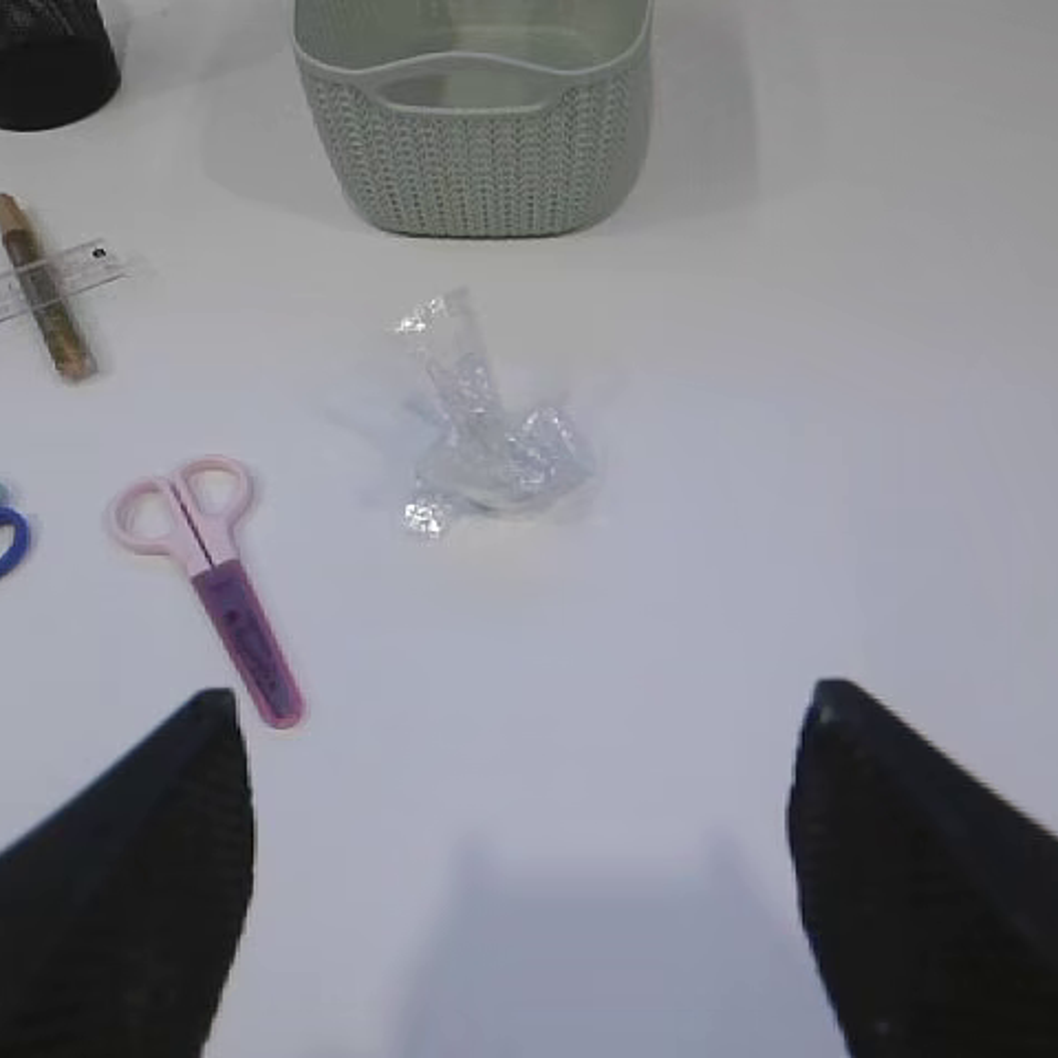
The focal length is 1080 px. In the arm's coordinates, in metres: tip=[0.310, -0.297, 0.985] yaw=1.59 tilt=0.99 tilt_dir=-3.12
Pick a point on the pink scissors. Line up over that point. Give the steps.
Pink scissors: at (212, 578)
Spot straight below the gripper: (511, 998)
Error right in the picture ≈ -0.105 m
Error up in the picture ≈ 0.140 m
Picture right, in the arm's axes = (cos(yaw), sin(yaw)) = (cos(1.59), sin(1.59)) = (-0.019, 1.000)
Picture up, in the arm's axes = (-sin(yaw), cos(yaw)) = (-1.000, -0.019)
Move = error right × picture right + error up × picture up = -0.105 × (-0.019, 1.000) + 0.140 × (-1.000, -0.019) = (-0.138, -0.108) m
Target = tip + move = (0.310, -0.297) + (-0.138, -0.108) = (0.172, -0.405) m
Distance to move = √((-0.138)² + (-0.108)²) = 0.175 m
Lined up already (within 0.02 m)? 0.175 ≥ 0.02, so no
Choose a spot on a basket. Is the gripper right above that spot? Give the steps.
Basket: at (474, 124)
Spot straight below the gripper: (511, 998)
Error right in the picture ≈ -0.011 m
Error up in the picture ≈ 0.316 m
Picture right, in the arm's axes = (cos(yaw), sin(yaw)) = (cos(1.59), sin(1.59)) = (-0.019, 1.000)
Picture up, in the arm's axes = (-sin(yaw), cos(yaw)) = (-1.000, -0.019)
Move = error right × picture right + error up × picture up = -0.011 × (-0.019, 1.000) + 0.316 × (-1.000, -0.019) = (-0.316, -0.017) m
Target = tip + move = (0.310, -0.297) + (-0.316, -0.017) = (-0.006, -0.314) m
Distance to move = √((-0.316)² + (-0.017)²) = 0.316 m
Lined up (within 0.02 m)? 0.316 ≥ 0.02, so no
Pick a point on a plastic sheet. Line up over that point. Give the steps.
Plastic sheet: at (479, 433)
Spot straight below the gripper: (511, 998)
Error right in the picture ≈ -0.010 m
Error up in the picture ≈ 0.208 m
Picture right, in the arm's axes = (cos(yaw), sin(yaw)) = (cos(1.59), sin(1.59)) = (-0.019, 1.000)
Picture up, in the arm's axes = (-sin(yaw), cos(yaw)) = (-1.000, -0.019)
Move = error right × picture right + error up × picture up = -0.010 × (-0.019, 1.000) + 0.208 × (-1.000, -0.019) = (-0.208, -0.014) m
Target = tip + move = (0.310, -0.297) + (-0.208, -0.014) = (0.102, -0.311) m
Distance to move = √((-0.208)² + (-0.014)²) = 0.208 m
Lined up already (within 0.02 m)? 0.208 ≥ 0.02, so no
